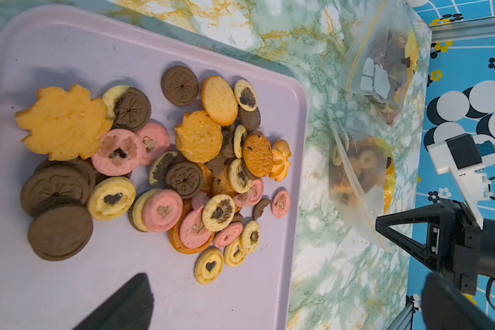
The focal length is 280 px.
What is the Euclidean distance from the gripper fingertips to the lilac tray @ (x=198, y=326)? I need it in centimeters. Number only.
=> 22.9
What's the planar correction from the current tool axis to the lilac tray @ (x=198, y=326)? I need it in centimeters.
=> left: 8.0 / down: 19.2
